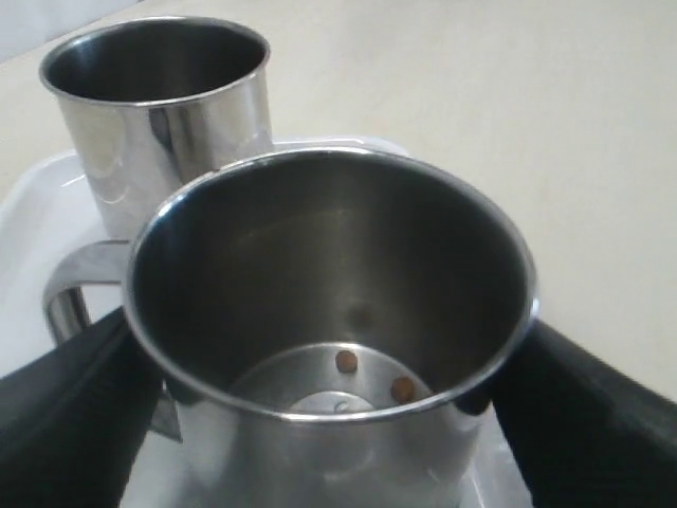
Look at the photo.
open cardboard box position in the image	Not in this picture.
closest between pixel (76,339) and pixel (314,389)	Pixel (76,339).
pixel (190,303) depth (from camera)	5.4 inches.
